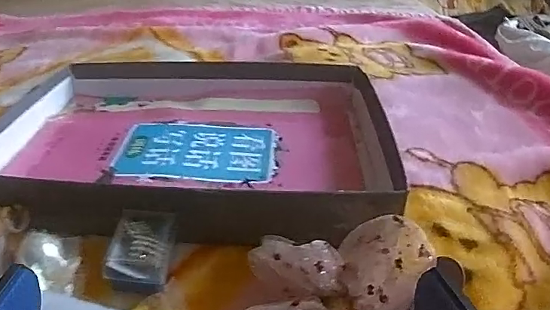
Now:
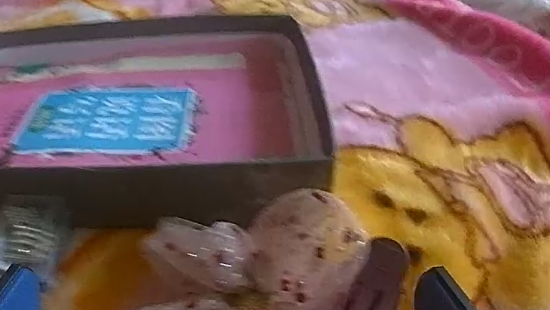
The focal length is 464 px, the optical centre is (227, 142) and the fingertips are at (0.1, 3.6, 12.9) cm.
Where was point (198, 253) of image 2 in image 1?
[300, 262]
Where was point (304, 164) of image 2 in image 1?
[382, 195]
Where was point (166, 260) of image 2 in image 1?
[271, 268]
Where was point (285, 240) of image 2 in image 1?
[371, 254]
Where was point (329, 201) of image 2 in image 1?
[407, 223]
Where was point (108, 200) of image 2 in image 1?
[211, 218]
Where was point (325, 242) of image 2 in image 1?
[404, 256]
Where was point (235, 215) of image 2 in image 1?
[325, 235]
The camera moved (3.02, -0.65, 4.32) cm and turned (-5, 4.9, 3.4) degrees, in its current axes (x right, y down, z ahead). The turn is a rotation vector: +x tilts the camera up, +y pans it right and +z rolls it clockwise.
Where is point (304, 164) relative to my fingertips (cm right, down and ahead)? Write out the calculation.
Same point in image 1: (382, 195)
Lens distortion: too large to triangulate
Depth ≈ 20.3 cm
Right of the camera = (x - centre x) · depth / focal length = (304 - 227) · 20.3 / 464 = 3.4 cm
Down from the camera = (y - centre y) · depth / focal length = (164 - 142) · 20.3 / 464 = 1.0 cm
From the fingertips = (right, down, depth) - fingertips = (3.4, 1.0, 20.3) - (0.1, 3.6, 12.9) = (3.3, -2.6, 7.4) cm
Between the fingers? no
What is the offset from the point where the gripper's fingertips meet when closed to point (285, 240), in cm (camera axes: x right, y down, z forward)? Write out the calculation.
Same point in image 1: (371, 254)
Lens distortion: too large to triangulate
Depth ≈ 17.1 cm
Right of the camera = (x - centre x) · depth / focal length = (285 - 227) · 17.1 / 464 = 2.1 cm
Down from the camera = (y - centre y) · depth / focal length = (240 - 142) · 17.1 / 464 = 3.6 cm
From the fingertips = (right, down, depth) - fingertips = (2.1, 3.6, 17.1) - (0.1, 3.6, 12.9) = (2.0, 0.0, 4.2) cm
Between the fingers? no
